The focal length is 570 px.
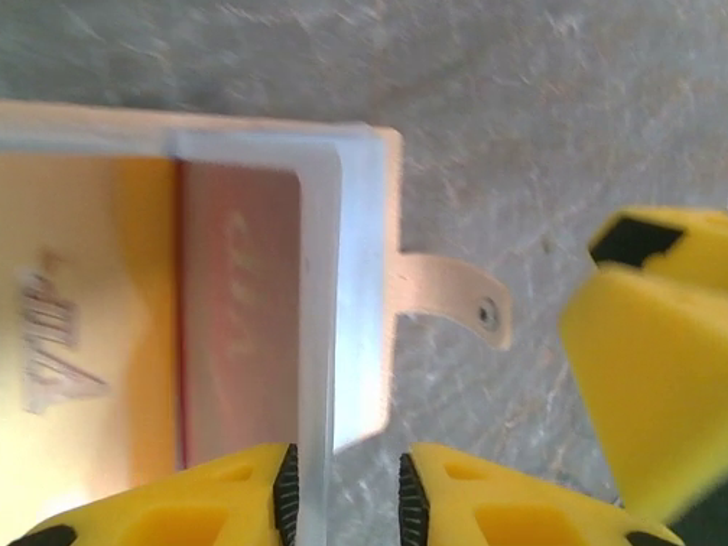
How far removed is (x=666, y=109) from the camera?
1.205ft

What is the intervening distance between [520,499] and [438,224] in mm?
147

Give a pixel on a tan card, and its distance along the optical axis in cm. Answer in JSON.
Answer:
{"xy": [16, 330], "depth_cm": 10.6}

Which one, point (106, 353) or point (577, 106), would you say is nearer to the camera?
point (106, 353)

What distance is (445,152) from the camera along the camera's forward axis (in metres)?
0.206

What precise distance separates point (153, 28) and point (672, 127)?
1.196 ft

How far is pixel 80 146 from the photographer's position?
4.30 inches

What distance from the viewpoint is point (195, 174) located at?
128mm

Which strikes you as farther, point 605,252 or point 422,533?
point 605,252

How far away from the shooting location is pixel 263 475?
0.077 m

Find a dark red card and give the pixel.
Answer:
(240, 315)

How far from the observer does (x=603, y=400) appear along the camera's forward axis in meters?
0.098

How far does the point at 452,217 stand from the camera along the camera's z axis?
217 mm

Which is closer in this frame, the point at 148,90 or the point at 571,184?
the point at 148,90

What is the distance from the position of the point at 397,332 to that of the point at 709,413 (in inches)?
5.10

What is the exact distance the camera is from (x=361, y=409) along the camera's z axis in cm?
19.2

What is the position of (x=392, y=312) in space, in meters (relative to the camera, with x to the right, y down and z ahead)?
(0.010, 0.014, 0.200)

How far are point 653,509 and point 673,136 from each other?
1.199 feet

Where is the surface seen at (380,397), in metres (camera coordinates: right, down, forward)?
(0.006, 0.044, 0.202)
